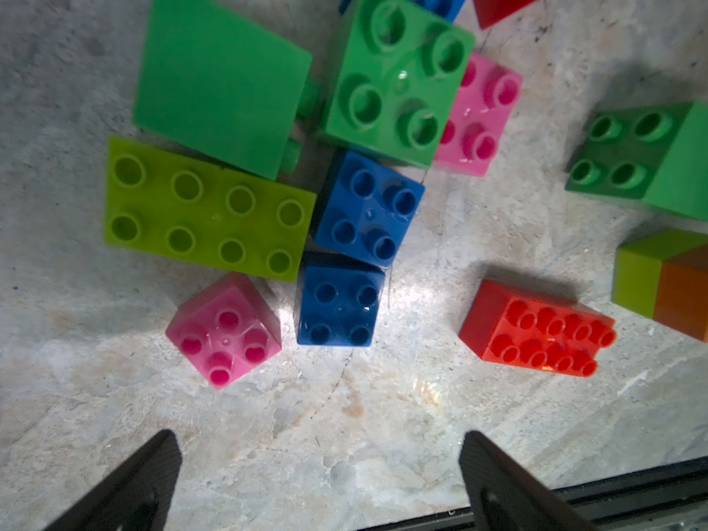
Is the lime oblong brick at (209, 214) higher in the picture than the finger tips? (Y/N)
Y
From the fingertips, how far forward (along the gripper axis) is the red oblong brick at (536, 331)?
5.2 cm
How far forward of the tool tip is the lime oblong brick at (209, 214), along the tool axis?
3.1 cm
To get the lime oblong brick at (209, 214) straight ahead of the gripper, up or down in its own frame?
up
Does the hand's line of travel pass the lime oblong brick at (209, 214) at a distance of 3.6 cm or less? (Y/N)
N
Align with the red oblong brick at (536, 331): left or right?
right
